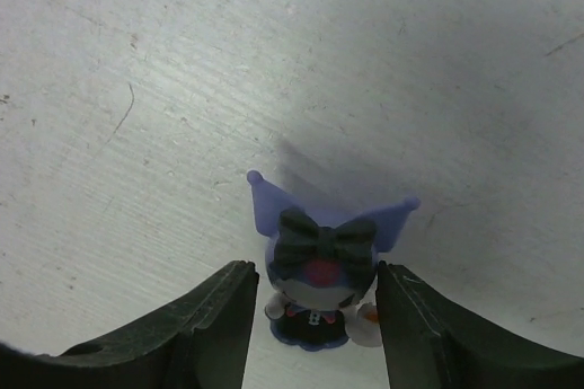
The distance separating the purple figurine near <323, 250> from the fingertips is 1.8 cm.
